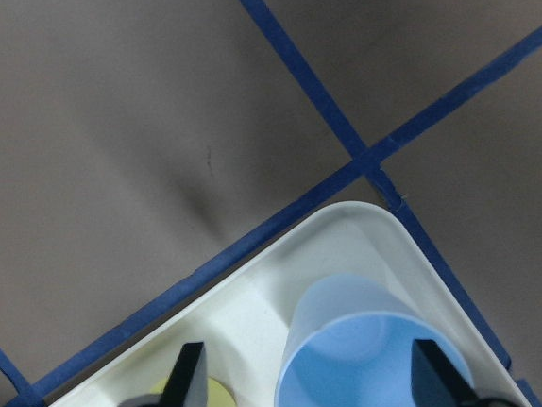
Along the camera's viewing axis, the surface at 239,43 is 0.232 m out.
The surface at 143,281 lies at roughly 0.250 m from the camera.
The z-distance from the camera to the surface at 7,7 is 0.231 m.
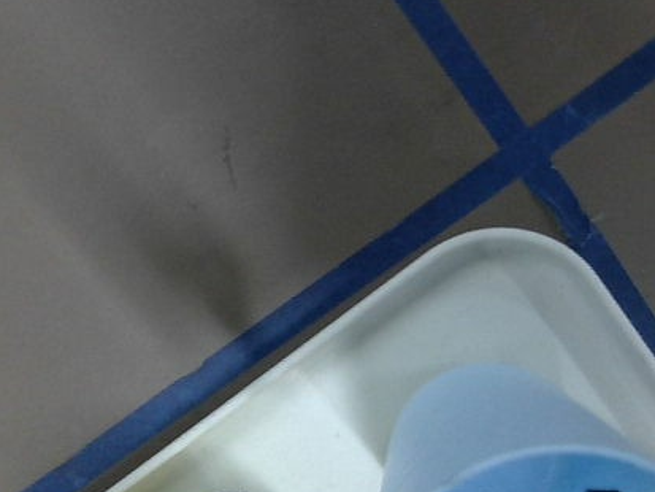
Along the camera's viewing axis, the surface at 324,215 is 0.216 m out.
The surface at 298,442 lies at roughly 0.225 m from the camera.
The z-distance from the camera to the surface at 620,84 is 0.209 m.
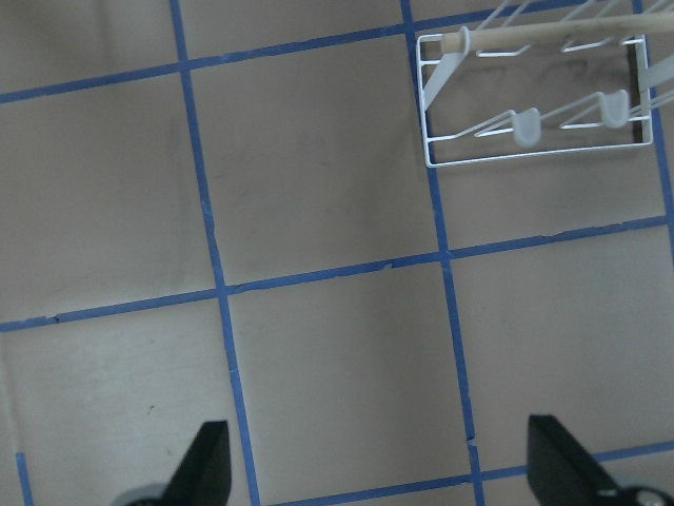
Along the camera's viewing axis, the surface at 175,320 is 0.521 m out.
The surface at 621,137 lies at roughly 0.508 m from the camera.
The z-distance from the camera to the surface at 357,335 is 0.520 m.
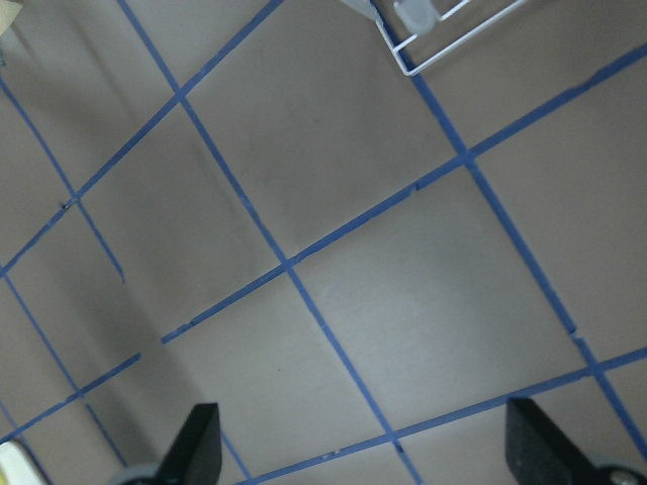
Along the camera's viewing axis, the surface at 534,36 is 0.403 m out.
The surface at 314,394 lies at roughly 0.590 m from the camera.
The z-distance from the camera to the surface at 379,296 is 0.521 m.
